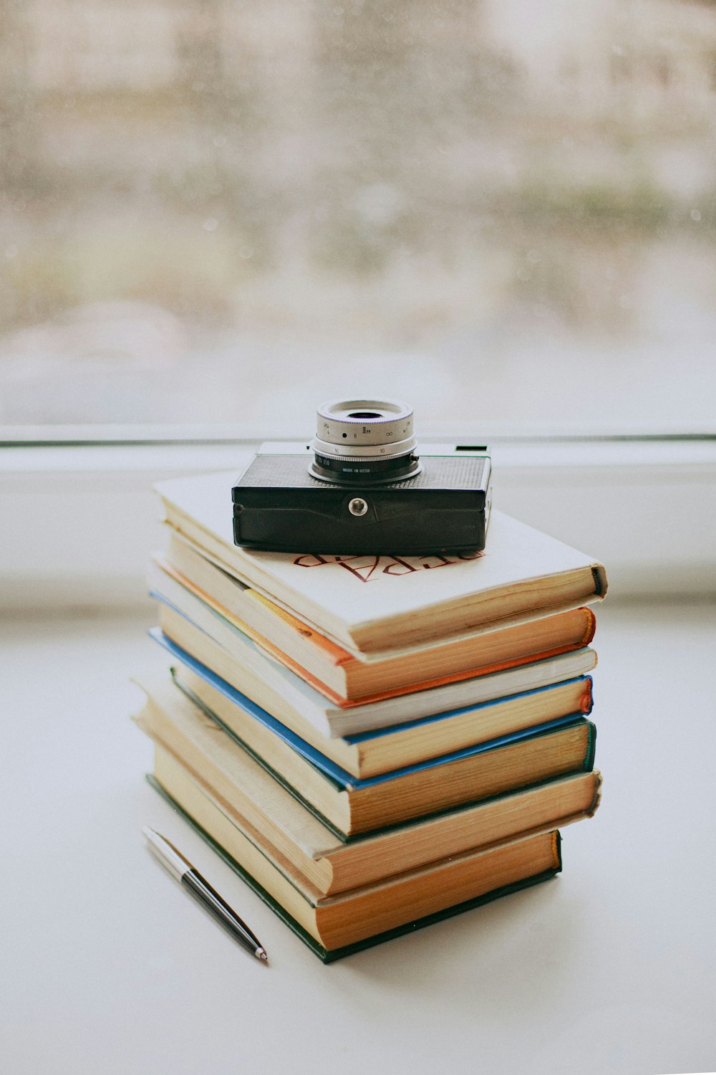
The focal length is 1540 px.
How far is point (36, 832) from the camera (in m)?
0.696
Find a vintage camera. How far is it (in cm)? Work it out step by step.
Pixel: (363, 488)
Endpoints: (232, 492), (487, 486)
Size in the image = √((487 − 232)² + (492 − 486)²) = 255 px
Actual size ≈ 10.6 cm
Distance = focal length × actual size / size in the image = 1540 × 10.6 / 255 = 64.0 cm
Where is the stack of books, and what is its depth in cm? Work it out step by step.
Pixel: (371, 719)
Endpoints: (152, 633), (599, 788)
Size in the image = √((599 − 152)² + (788 − 633)²) = 473 px
Actual size ≈ 19.2 cm
Distance = focal length × actual size / size in the image = 1540 × 19.2 / 473 = 62.5 cm
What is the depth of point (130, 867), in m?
0.674
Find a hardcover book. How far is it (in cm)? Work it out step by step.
Pixel: (421, 777)
Endpoints: (167, 735), (591, 761)
Size in the image = √((591 − 167)² + (761 − 735)²) = 425 px
Actual size ≈ 17.3 cm
Distance = focal length × actual size / size in the image = 1540 × 17.3 / 425 = 62.7 cm
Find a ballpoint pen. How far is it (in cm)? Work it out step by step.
Pixel: (203, 891)
Endpoints: (143, 828), (268, 960)
Size in the image = √((268 − 143)² + (960 − 828)²) = 182 px
Actual size ≈ 7.7 cm
Distance = focal length × actual size / size in the image = 1540 × 7.7 / 182 = 65.2 cm
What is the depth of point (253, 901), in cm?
65.2
